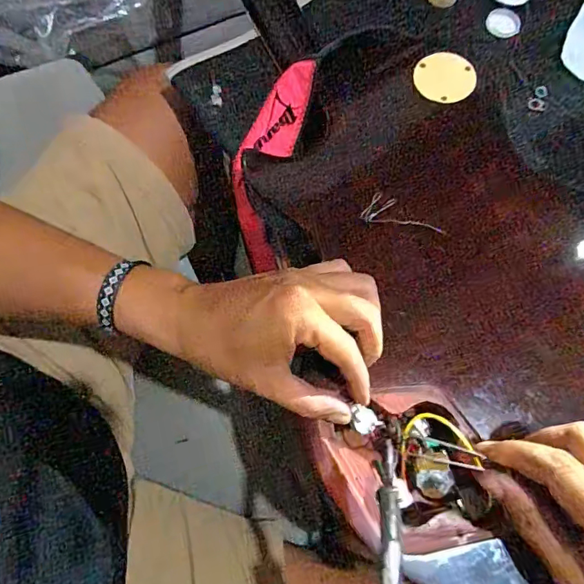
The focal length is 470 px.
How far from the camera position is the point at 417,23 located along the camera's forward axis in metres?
0.496

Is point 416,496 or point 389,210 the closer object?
point 416,496

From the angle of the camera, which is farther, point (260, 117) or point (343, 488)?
point (260, 117)

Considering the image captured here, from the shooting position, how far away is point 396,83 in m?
0.504

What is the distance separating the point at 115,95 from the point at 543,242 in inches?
19.18

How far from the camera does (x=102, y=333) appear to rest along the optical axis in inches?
18.10

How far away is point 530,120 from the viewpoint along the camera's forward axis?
1.606 feet

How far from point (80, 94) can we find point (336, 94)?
36.2 cm

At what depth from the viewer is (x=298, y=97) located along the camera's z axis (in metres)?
0.411

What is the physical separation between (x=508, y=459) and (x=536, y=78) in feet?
1.324

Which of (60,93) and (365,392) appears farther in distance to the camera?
(60,93)

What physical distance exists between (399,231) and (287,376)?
311 millimetres

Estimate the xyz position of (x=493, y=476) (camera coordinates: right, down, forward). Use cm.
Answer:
(11.7, 10.7, 27.2)

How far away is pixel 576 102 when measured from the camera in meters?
0.484

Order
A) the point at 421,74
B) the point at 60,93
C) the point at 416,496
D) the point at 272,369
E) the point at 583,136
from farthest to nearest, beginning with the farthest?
the point at 60,93 → the point at 583,136 → the point at 421,74 → the point at 416,496 → the point at 272,369

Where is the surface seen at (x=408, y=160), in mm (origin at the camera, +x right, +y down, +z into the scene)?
(131, -147, 525)

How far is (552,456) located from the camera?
254 mm

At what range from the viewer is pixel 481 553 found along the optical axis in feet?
0.949

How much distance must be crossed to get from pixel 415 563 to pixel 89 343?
1.140 feet

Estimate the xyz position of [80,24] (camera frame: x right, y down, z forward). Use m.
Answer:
(-0.293, -0.371, 0.652)

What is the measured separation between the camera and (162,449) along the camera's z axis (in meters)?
0.491

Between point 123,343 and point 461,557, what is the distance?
0.353 metres

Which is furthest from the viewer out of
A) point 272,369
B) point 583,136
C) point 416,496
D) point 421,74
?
point 583,136
